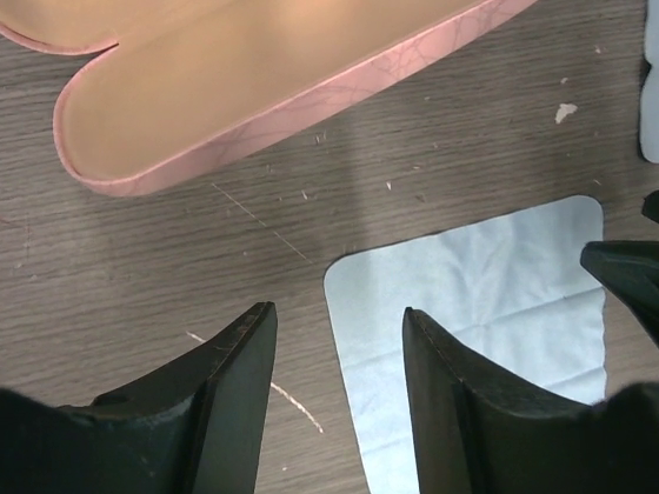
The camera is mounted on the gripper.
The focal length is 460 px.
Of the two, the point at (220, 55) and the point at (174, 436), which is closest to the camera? The point at (174, 436), I think.
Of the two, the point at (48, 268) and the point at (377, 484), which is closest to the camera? The point at (48, 268), I think.
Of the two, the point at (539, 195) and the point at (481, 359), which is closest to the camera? The point at (481, 359), I think.
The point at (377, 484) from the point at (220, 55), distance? It's about 20.7 cm.
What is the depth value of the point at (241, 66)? Approximately 14.9 cm.
